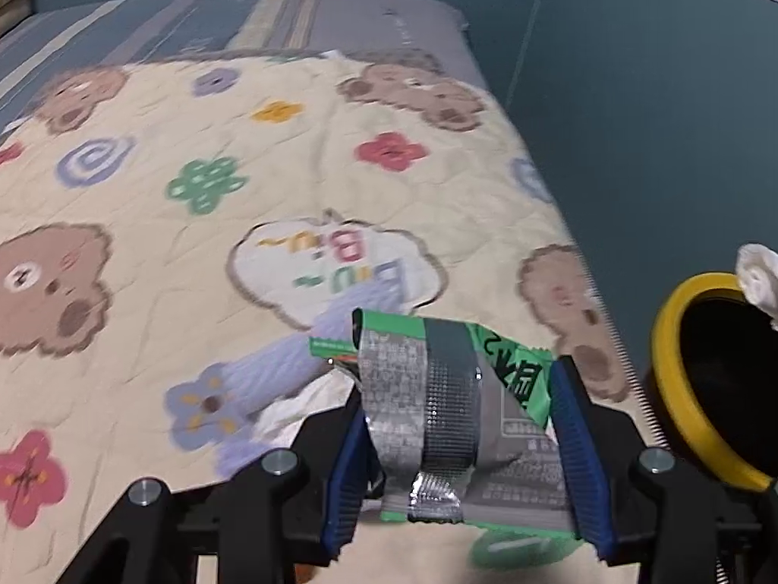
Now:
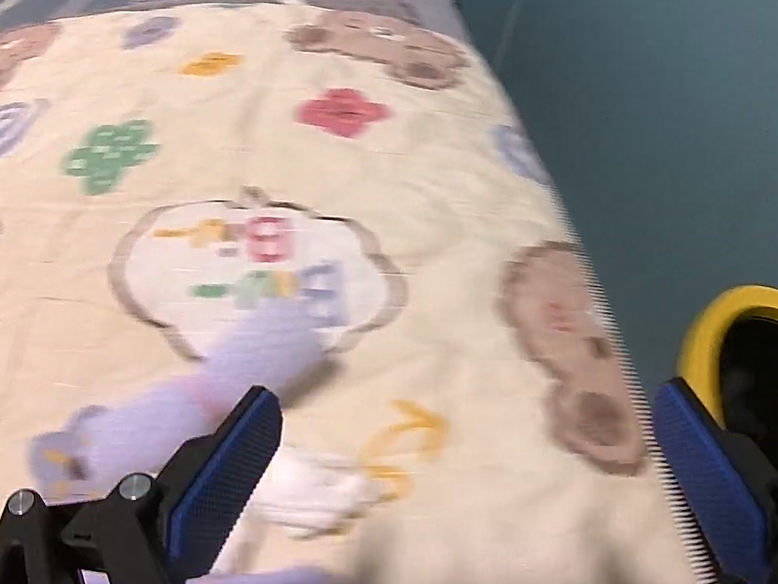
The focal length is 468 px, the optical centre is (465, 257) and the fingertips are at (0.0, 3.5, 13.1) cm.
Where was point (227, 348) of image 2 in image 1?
[326, 319]
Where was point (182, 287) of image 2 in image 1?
[286, 279]
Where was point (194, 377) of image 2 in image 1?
[302, 339]
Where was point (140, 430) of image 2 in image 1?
[262, 376]
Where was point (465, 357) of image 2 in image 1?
[494, 321]
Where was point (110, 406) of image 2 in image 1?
[235, 362]
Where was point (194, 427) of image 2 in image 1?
[309, 367]
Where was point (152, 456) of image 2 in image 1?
[274, 391]
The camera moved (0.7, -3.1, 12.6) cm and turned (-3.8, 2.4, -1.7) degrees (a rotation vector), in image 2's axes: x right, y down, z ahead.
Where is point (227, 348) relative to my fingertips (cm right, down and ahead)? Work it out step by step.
In image 1: (326, 319)
Lens distortion: too large to triangulate
Estimated depth ≈ 22.0 cm
Right of the camera ≈ -12.6 cm
Down from the camera ≈ 4.7 cm
Offset = (right, down, depth) - fingertips = (-12.6, 4.7, 22.0) - (0.0, 3.5, 13.1) = (-12.6, 1.2, 8.9) cm
Between the fingers? no
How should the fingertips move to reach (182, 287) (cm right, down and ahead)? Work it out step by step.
In image 1: (286, 279)
Lens distortion: too large to triangulate
Estimated depth ≈ 26.1 cm
Right of the camera ≈ -18.2 cm
Down from the camera ≈ 1.9 cm
Offset = (right, down, depth) - fingertips = (-18.2, 1.9, 26.1) - (0.0, 3.5, 13.1) = (-18.2, -1.6, 13.0) cm
Between the fingers? no
